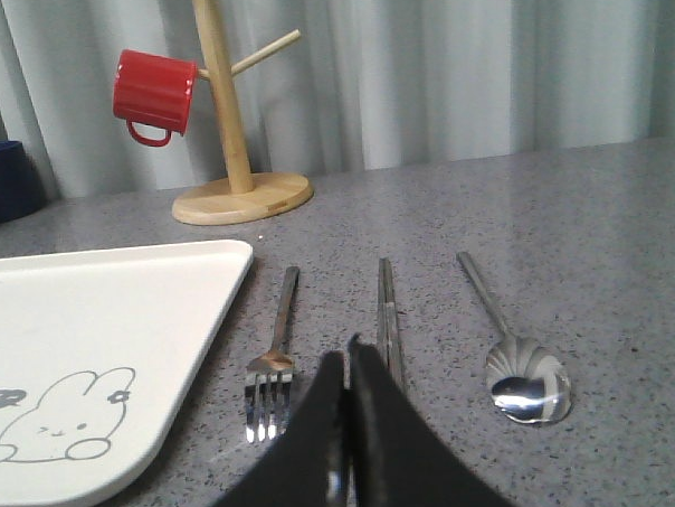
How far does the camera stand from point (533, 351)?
28.2 cm

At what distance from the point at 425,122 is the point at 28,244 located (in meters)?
0.444

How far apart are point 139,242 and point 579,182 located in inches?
16.52

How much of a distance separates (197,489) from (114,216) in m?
0.431

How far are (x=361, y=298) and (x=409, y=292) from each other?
32 mm

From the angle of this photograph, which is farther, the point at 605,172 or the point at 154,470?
the point at 605,172

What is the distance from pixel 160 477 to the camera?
239 millimetres

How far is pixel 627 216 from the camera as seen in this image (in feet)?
1.441

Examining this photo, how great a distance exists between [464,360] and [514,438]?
58mm

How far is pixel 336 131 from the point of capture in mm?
660

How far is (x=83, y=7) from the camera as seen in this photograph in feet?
2.065

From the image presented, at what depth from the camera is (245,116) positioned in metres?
0.652

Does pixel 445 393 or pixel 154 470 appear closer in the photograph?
pixel 154 470

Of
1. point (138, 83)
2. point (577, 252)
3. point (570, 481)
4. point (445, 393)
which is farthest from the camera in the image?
point (138, 83)

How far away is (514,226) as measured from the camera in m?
0.446

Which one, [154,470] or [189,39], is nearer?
[154,470]

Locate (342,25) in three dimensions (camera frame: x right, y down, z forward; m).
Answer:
(0.006, -0.254, 0.610)

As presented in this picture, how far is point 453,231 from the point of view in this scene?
45.3 centimetres

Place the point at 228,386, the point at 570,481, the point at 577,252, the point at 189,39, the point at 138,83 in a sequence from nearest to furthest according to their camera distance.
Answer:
1. the point at 570,481
2. the point at 228,386
3. the point at 577,252
4. the point at 138,83
5. the point at 189,39

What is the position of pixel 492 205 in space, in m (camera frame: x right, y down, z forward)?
(0.141, -0.044, 0.499)

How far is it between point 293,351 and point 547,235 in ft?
0.741

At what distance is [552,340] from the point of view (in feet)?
0.972

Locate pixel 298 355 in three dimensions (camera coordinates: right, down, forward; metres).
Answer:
(-0.022, 0.057, 0.312)
